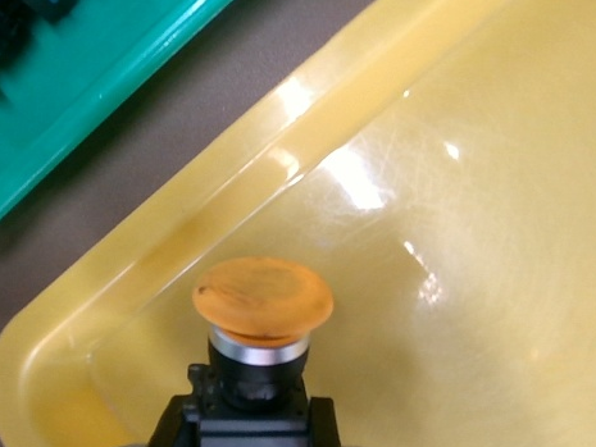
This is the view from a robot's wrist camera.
What depth would a depth sensor at the camera report for the surface at <146, 375>?
A) 28cm
B) 20cm
B)
What's the spatial distance between the orange-capped button at pixel <262, 301> and the surface at <81, 85>?
A) 12cm
B) 8cm
A)
Please tell me the depth of the surface at <401, 188> as seen from the camera.
A) 19cm
B) 11cm
A)
What is the Euclidean distance between the surface at <345, 33> and the surface at <401, 188>?
A) 6cm
B) 4cm
C) 2cm
D) 10cm
A)
How much distance separates the camera from the orange-capped button at pixel <262, 301>?
A) 6cm
B) 28cm
C) 13cm
D) 59cm
C)
